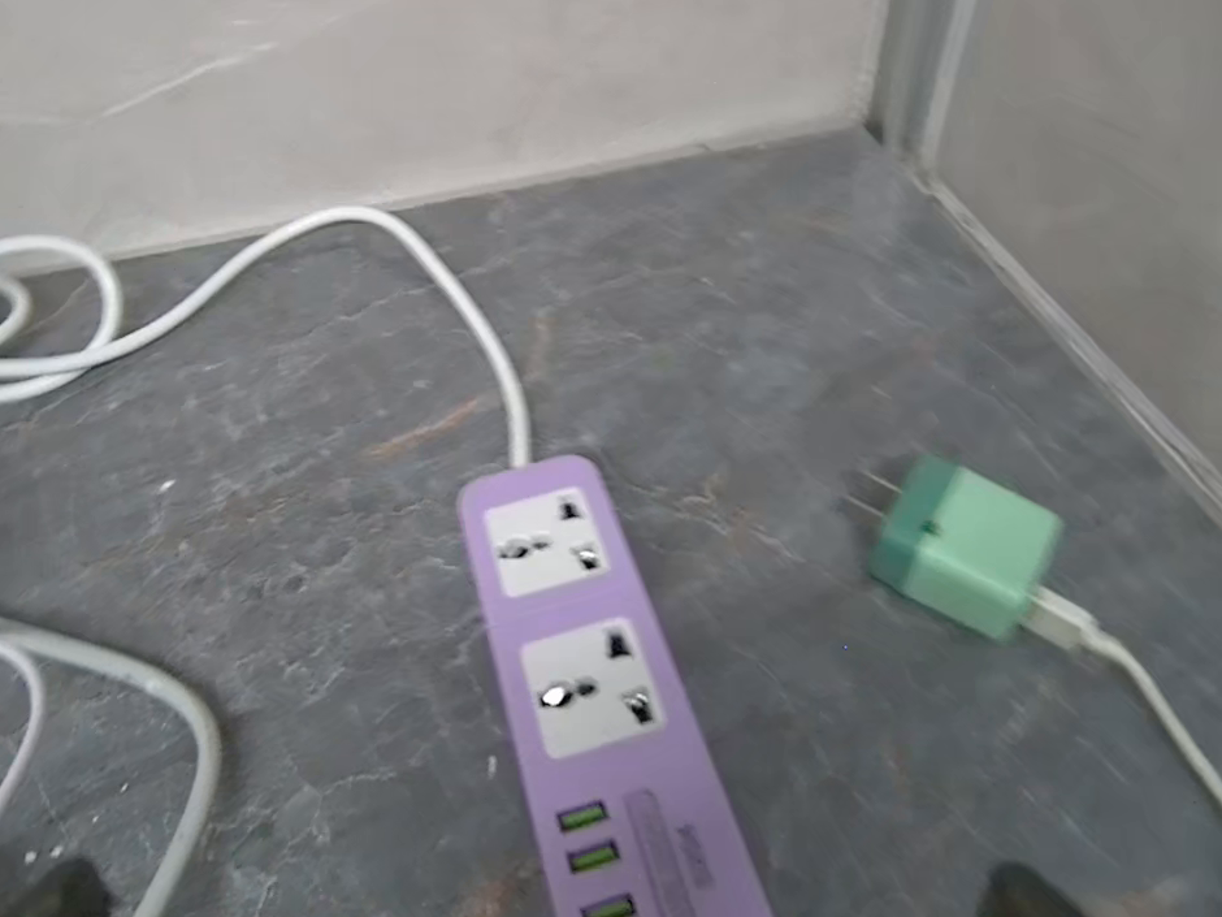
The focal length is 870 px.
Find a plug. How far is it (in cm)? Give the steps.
Pixel: (969, 539)
Endpoints: (935, 610), (998, 485)
Apparent size = √((998 - 935)² + (610 - 485)²) = 140 px
True size ≈ 4.4 cm
Depth = focal length · true size / apparent size = 870 · 4.4 / 140 = 27.3 cm
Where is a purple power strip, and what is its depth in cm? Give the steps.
Pixel: (657, 896)
Endpoints: (522, 782), (702, 740)
Apparent size = √((702 - 522)² + (782 - 740)²) = 185 px
True size ≈ 4.9 cm
Depth = focal length · true size / apparent size = 870 · 4.9 / 185 = 23.0 cm
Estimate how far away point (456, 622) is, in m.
0.30
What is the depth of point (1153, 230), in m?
0.39
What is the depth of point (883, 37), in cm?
50.0
